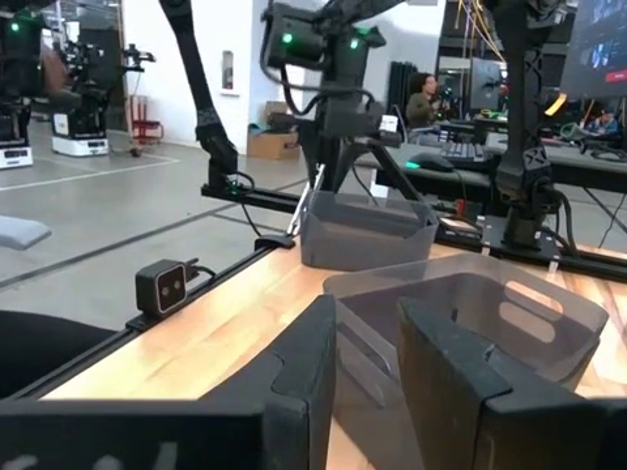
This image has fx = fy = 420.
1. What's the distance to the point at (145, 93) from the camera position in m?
5.34 m
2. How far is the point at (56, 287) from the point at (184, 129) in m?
3.55 m
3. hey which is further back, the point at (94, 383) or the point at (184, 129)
The point at (184, 129)
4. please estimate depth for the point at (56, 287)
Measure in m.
2.24 m
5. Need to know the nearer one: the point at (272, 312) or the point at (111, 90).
The point at (272, 312)
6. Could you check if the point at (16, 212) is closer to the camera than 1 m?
No
